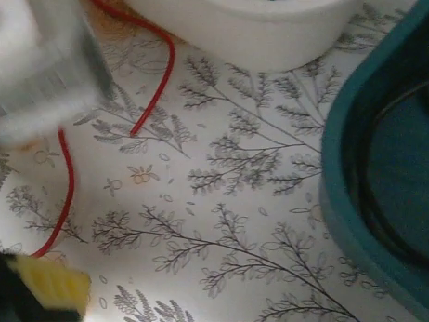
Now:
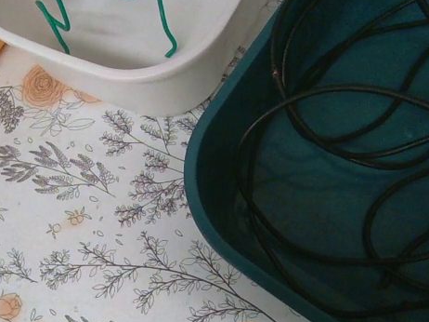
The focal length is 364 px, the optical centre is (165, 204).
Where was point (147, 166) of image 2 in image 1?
[232, 128]
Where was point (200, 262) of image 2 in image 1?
[285, 249]
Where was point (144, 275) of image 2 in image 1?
[216, 254]
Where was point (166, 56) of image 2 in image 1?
out of view
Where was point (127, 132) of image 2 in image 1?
[212, 85]
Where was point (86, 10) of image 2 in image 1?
out of view
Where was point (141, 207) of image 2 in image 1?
[220, 175]
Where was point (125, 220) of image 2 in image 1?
[200, 187]
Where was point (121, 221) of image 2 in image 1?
[194, 188]
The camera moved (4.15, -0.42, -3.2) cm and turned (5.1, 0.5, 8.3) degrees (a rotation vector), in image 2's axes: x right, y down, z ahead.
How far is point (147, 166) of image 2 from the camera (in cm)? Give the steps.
In image 1: (232, 128)
Lens distortion: small
Without the rotation = (232, 128) rotated by (-5.1, -0.5, -8.3) degrees = (219, 153)
Shift in x = 219 - 147 = 72 px
Pixels from centre = 219 - 165 = 54 px
Depth = (focal length · move right - pixels from centre · move ahead) / shift = (364 · 4.15 - 54 · (-3.2)) / 72 = (1510.6 - (-172.8)) / 72 = 1683.4 / 72 = 23.4 cm
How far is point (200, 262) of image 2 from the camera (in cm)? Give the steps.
In image 1: (285, 249)
Lens distortion: small
Without the rotation = (285, 249) rotated by (-5.1, -0.5, -8.3) degrees = (291, 264)
Shift in x = 291 - 200 = 91 px
Pixels from centre = 291 - 165 = 126 px
Depth = (focal length · move right - pixels from centre · move ahead) / shift = (364 · 4.15 - 126 · (-3.2)) / 91 = (1510.6 - (-403.2)) / 91 = 1913.8 / 91 = 21.0 cm
